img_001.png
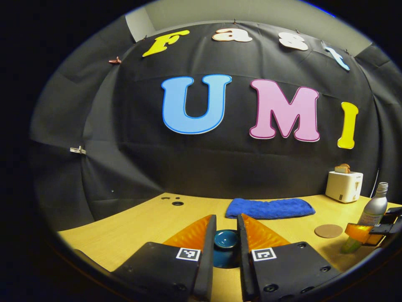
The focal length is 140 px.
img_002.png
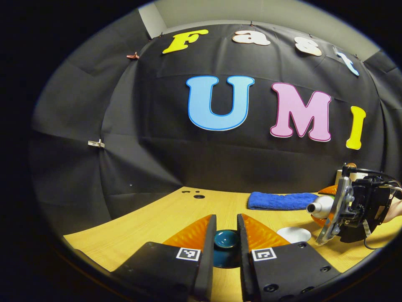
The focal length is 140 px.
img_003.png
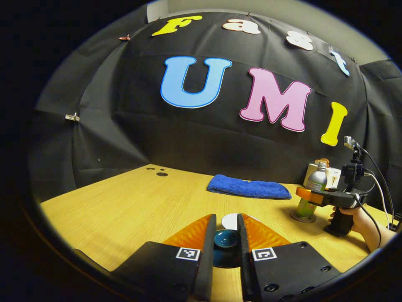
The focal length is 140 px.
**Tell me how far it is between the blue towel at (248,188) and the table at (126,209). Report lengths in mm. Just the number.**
457

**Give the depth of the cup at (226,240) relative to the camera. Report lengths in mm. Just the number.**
101

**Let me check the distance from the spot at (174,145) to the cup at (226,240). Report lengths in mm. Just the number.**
628

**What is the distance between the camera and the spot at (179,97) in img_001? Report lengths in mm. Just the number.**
597

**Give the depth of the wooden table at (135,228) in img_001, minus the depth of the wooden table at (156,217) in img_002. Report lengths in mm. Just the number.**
-58

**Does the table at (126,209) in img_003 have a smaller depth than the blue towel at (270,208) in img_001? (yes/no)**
yes

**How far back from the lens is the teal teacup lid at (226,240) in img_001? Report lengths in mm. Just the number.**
101

